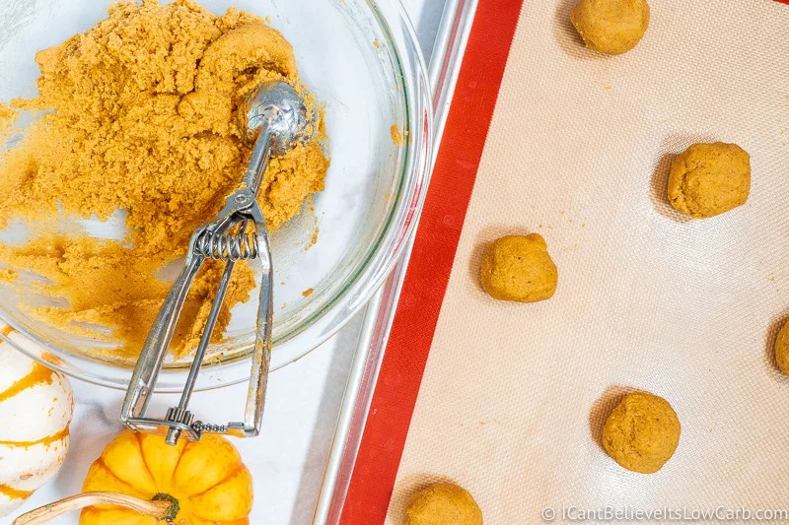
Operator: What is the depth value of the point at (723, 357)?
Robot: 53.6 cm
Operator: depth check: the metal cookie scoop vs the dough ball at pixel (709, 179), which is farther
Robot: the dough ball
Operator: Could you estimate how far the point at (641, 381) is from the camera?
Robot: 53.7 cm
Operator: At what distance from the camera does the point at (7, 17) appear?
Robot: 47.1 cm
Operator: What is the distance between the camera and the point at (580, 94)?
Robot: 54.0 cm
